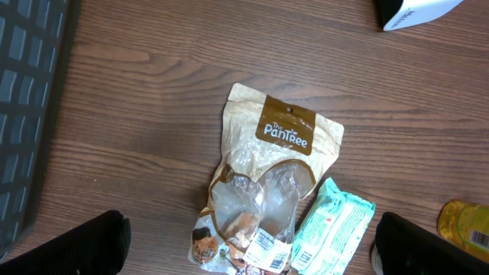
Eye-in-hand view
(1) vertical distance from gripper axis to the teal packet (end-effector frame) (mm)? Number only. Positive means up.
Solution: -166
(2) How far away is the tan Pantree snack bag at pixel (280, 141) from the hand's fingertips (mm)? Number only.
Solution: 196
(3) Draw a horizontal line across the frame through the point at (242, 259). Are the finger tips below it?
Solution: no
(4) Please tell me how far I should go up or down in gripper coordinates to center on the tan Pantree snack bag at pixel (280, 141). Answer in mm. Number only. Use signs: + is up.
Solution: -57
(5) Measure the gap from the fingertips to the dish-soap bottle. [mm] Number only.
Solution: 358
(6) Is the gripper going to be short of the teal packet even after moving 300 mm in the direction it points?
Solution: no
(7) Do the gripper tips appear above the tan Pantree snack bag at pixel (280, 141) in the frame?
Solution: no
